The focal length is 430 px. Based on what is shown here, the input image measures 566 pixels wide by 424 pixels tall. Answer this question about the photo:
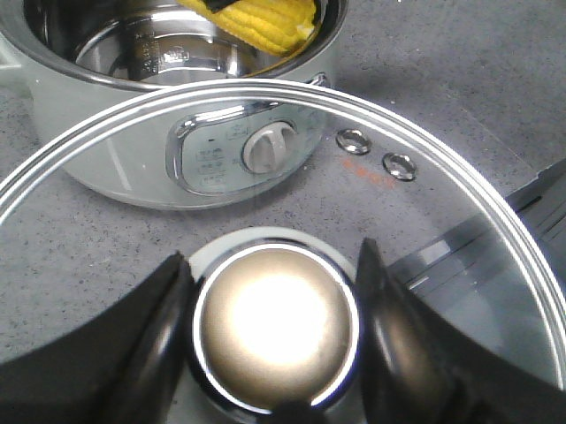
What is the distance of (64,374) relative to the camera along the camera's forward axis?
6.6 centimetres

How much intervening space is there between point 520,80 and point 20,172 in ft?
1.669

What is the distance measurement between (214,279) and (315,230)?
248 mm

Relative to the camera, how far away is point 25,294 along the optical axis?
299 millimetres

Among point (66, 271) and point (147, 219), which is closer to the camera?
point (66, 271)

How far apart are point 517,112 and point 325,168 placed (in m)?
0.228

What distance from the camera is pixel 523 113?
0.463 meters

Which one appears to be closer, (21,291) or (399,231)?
(21,291)

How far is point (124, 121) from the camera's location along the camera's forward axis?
0.183m

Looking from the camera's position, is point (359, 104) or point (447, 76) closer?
point (359, 104)

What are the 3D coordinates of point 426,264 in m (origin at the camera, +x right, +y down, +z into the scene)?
(0.114, 0.058, 0.348)

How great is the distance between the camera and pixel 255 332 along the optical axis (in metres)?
0.102

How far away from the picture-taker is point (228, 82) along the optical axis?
19.8cm

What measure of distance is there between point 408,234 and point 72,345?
31.6 centimetres

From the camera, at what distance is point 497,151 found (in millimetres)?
424

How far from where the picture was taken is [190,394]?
0.104m

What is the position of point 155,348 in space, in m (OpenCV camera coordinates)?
(-0.025, 0.031, 0.086)
